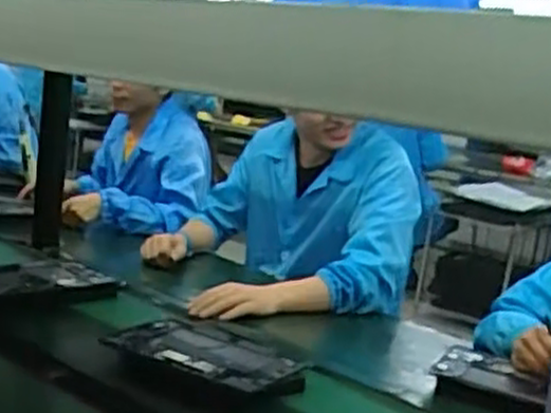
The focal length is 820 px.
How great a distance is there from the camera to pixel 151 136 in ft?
7.172

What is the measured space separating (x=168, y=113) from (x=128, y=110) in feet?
0.364

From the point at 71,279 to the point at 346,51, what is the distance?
1.191 metres

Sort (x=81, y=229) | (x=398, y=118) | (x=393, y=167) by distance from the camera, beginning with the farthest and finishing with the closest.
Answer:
(x=81, y=229), (x=393, y=167), (x=398, y=118)

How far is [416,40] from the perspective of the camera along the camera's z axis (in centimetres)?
37.9

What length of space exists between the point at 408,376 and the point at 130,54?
96.6cm

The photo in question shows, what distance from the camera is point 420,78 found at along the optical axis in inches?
15.22

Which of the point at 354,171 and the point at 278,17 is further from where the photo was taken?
the point at 354,171

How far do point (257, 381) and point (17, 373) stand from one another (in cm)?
34.1

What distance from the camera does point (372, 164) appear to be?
1.796 meters

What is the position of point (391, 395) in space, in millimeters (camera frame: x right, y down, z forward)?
(172, 280, 1231)

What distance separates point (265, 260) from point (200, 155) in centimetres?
35.4

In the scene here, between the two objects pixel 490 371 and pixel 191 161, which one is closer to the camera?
pixel 490 371

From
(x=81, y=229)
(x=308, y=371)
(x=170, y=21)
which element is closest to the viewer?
(x=170, y=21)

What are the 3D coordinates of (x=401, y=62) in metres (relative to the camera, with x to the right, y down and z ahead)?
(0.059, -0.067, 0.386)

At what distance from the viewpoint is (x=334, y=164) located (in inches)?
72.59

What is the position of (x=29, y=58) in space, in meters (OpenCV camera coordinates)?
(-0.168, -0.101, 0.548)

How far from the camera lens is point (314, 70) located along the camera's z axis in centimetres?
40.2

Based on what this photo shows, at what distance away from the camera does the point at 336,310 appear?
167.0cm

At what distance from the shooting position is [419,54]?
1.250 ft

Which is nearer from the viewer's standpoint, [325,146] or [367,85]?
[367,85]

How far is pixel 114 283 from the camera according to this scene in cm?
150.7

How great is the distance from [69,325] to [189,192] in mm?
810
